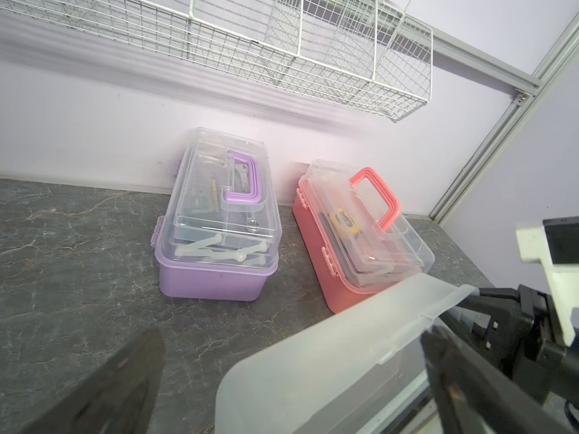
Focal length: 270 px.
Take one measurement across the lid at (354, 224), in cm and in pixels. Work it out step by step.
Physical size ≈ 12.5 cm
Opposite edges: (327, 238), (399, 202)
Size in pixels = √((399 − 327)² + (238 − 202)²) = 80 px
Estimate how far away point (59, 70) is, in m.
0.394
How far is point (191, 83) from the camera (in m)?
0.459
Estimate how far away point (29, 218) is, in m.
0.381
